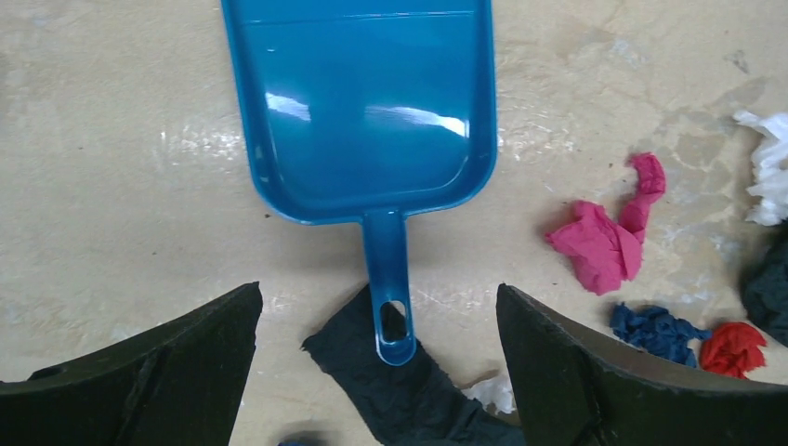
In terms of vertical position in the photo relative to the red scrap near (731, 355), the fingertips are further up.
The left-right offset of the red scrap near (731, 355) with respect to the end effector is 204 millimeters to the right.
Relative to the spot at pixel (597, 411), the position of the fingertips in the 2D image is higher.
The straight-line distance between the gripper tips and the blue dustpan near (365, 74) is 111 millimeters.
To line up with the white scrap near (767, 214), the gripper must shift right.
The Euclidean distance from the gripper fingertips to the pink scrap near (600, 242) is 126 millimeters.
